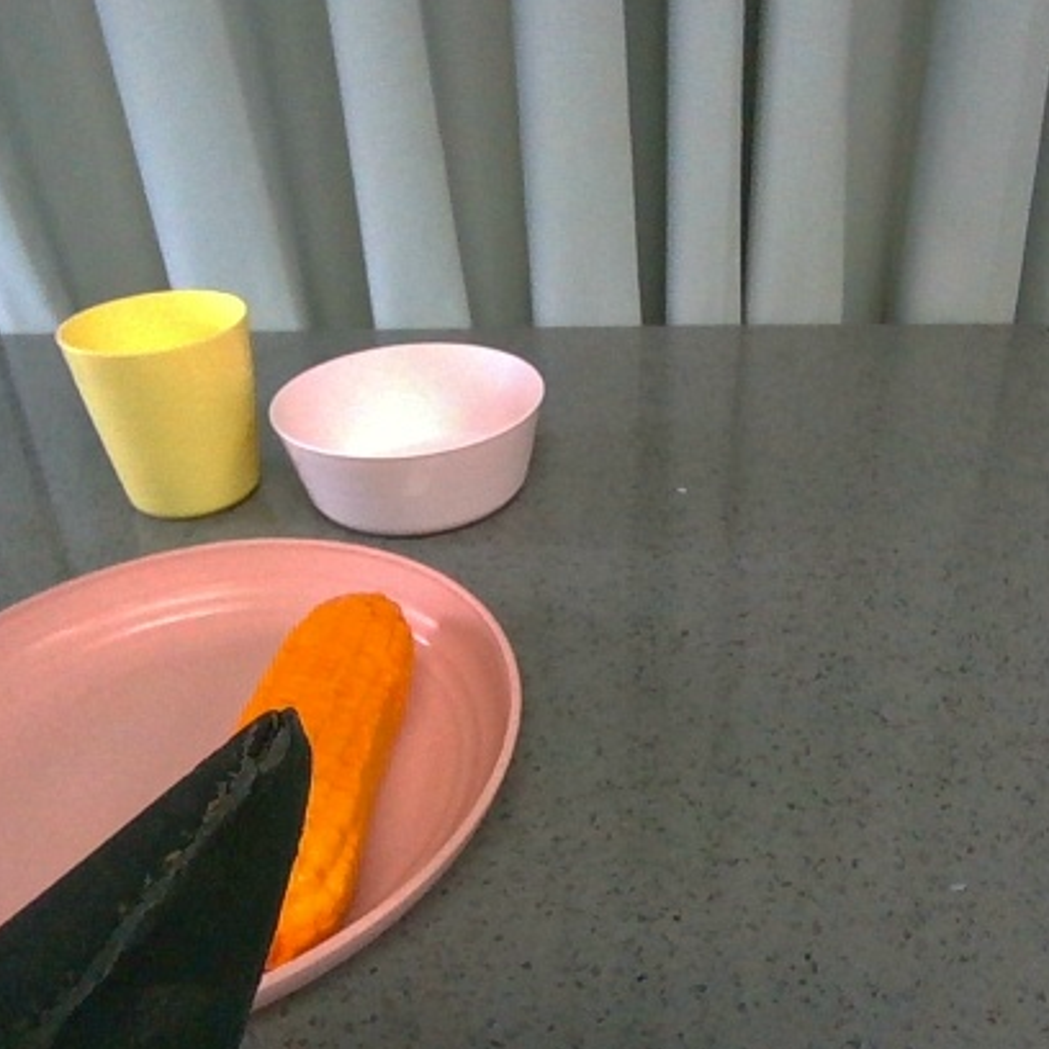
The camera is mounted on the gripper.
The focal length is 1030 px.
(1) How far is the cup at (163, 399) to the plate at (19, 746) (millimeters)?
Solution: 151
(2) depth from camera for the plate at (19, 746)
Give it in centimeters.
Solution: 32.2
